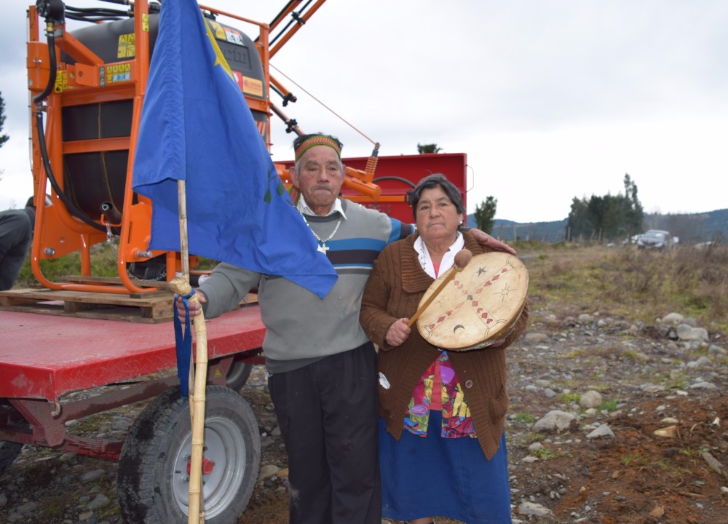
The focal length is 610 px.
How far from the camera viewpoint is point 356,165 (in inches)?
288

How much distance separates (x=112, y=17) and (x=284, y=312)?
117 inches

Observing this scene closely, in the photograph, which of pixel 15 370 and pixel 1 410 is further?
pixel 1 410

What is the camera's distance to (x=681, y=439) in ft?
13.3

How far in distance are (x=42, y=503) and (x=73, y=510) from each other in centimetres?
23

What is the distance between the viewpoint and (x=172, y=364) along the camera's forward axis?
110 inches

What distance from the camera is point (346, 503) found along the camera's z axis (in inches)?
101

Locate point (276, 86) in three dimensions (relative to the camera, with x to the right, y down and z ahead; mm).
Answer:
(-777, -1557, 5430)

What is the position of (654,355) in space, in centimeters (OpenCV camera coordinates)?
(323, 104, 682)

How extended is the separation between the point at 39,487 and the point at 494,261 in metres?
3.21

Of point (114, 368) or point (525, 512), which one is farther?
point (525, 512)

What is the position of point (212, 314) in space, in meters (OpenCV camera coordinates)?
(-0.58, 0.20, 2.36)

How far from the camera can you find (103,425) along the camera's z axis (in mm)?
4914

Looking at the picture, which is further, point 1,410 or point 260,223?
point 1,410

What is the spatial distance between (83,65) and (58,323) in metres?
1.56

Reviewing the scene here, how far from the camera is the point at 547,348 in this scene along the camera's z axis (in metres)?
7.32

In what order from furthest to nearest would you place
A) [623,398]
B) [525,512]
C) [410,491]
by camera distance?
[623,398] → [525,512] → [410,491]

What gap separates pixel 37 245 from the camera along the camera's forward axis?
386 centimetres

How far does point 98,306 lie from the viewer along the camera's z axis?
151 inches

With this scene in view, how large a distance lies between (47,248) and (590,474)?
371 cm

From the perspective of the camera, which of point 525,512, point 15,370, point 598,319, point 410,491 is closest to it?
point 15,370

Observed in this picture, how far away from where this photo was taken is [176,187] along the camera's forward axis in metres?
2.38

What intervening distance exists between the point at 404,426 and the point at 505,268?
32.1 inches
